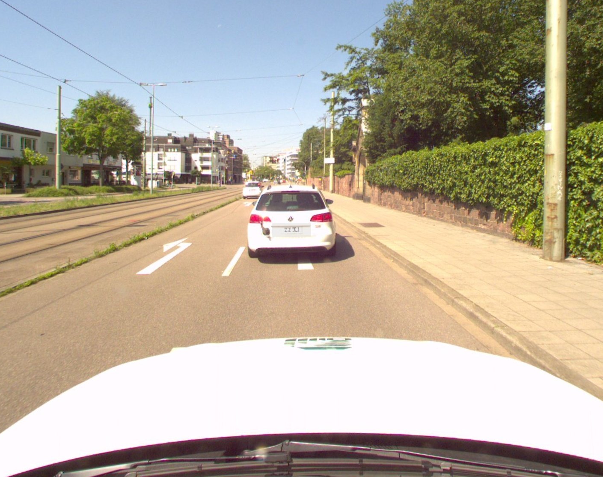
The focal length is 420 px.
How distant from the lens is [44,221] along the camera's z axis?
50.3 feet

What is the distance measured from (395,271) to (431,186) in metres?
8.08

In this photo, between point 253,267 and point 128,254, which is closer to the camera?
point 253,267

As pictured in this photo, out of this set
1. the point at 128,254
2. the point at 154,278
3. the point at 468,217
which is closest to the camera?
the point at 154,278

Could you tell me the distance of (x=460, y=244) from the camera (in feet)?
28.5

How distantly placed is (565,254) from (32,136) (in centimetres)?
5360

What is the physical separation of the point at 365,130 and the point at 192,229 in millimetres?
13963

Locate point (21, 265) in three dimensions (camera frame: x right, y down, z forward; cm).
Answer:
(-504, 43, 778)

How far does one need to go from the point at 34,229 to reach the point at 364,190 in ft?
66.1

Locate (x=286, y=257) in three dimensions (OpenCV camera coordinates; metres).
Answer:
(-0.27, 0.32, 7.78)

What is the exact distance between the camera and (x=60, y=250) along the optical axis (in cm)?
938

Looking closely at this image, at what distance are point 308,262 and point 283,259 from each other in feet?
1.56

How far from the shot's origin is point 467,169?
10.8m

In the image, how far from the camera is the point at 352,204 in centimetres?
2355

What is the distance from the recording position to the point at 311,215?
754 centimetres

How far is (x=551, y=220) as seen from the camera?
778cm

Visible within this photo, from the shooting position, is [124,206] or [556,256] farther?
[124,206]

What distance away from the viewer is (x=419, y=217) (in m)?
14.6

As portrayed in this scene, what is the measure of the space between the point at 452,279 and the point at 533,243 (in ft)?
10.4

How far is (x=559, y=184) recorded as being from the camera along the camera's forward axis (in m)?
7.41

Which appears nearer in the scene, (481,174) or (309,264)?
(309,264)

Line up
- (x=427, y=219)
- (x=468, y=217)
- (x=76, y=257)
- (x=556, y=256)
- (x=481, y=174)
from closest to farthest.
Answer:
(x=556, y=256) → (x=76, y=257) → (x=481, y=174) → (x=468, y=217) → (x=427, y=219)

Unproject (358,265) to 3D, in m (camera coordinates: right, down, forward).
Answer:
(1.03, 0.44, 7.46)
